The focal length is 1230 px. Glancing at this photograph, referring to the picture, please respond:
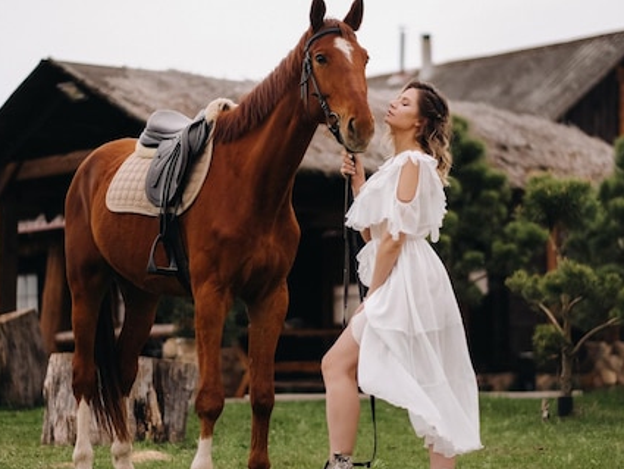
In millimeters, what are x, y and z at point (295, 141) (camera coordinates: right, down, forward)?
(-77, -440, 5865)

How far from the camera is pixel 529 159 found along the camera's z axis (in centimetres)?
1762

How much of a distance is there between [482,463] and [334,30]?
12.0ft

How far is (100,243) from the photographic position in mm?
6740

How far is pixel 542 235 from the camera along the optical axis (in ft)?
42.8

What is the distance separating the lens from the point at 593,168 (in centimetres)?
1859

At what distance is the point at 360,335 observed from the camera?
5431mm

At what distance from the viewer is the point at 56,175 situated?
14787 millimetres

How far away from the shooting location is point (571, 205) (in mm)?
12021

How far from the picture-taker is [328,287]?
744 inches

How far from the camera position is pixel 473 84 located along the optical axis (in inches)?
974

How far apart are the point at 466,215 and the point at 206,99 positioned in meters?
3.39

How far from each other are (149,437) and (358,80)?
180 inches

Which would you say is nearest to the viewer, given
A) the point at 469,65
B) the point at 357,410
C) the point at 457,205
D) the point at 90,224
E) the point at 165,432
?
the point at 357,410

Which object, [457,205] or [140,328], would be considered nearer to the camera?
[140,328]

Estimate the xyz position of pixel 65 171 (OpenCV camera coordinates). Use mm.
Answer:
(-2838, -727, 14112)

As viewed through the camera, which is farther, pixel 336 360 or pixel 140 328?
pixel 140 328

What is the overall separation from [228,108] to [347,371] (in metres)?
1.69

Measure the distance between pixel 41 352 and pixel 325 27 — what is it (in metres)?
8.07

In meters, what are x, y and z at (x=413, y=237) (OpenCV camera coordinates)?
(0.45, 0.01, 5.51)

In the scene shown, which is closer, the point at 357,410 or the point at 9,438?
the point at 357,410

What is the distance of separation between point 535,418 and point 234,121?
6.49 meters

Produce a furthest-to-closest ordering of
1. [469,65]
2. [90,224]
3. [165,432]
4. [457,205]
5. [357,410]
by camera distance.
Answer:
[469,65] > [457,205] > [165,432] > [90,224] > [357,410]
